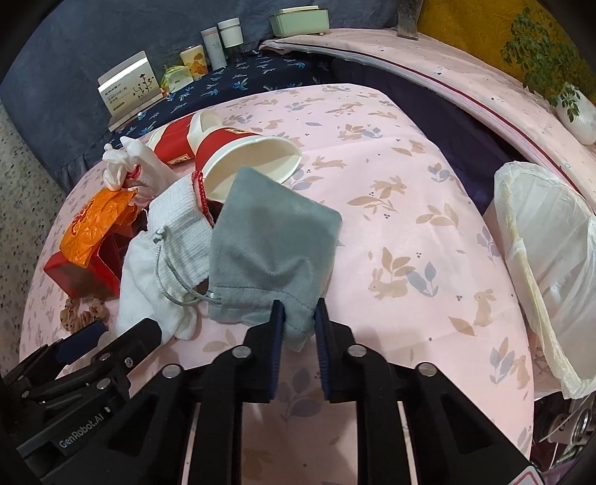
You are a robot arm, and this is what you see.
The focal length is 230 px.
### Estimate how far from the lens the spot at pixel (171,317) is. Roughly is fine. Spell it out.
One hundred nineteen millimetres.

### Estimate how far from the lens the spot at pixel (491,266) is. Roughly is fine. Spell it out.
One hundred eighteen millimetres.

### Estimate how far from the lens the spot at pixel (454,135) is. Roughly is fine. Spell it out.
Three hundred ninety-two millimetres.

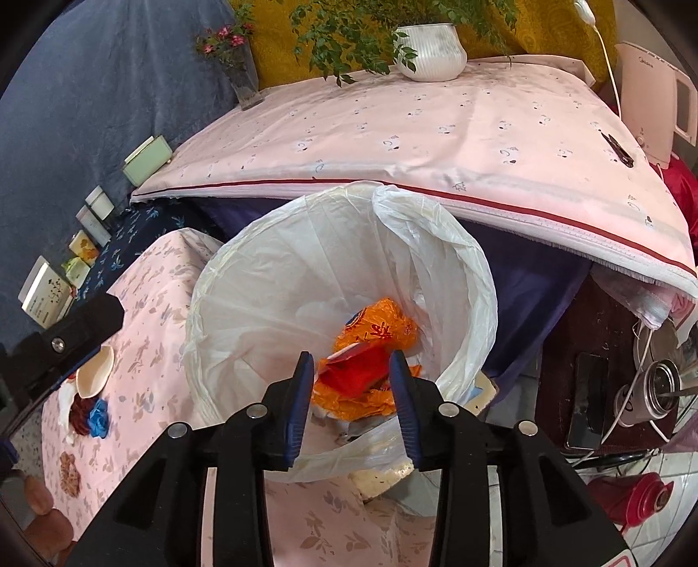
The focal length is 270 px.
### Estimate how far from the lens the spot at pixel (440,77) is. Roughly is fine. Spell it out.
Three hundred ninety-eight millimetres.

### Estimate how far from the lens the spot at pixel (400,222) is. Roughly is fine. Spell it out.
Two hundred twenty-nine millimetres.

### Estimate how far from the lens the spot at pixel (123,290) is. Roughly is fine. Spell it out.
Three hundred forty-seven millimetres.

